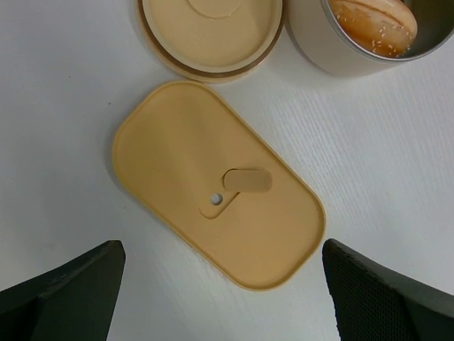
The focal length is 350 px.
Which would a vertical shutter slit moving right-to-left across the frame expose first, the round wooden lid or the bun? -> the bun
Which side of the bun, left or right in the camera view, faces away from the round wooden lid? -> right
